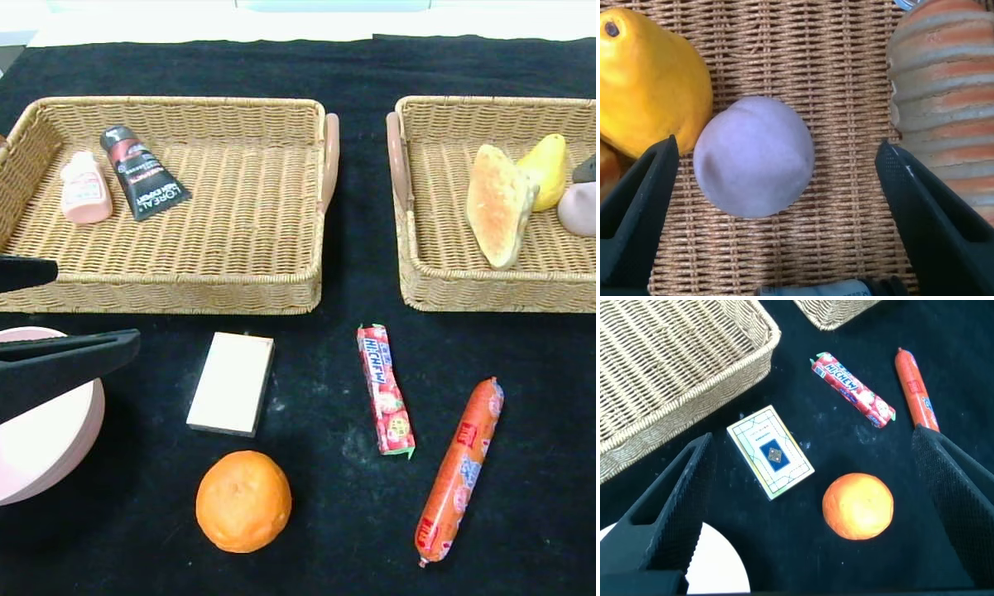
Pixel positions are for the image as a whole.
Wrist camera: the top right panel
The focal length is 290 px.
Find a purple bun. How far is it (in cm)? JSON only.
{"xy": [753, 156], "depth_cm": 14.4}
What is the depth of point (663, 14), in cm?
19.6
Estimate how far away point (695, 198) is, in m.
0.20
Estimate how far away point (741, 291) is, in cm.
19.5
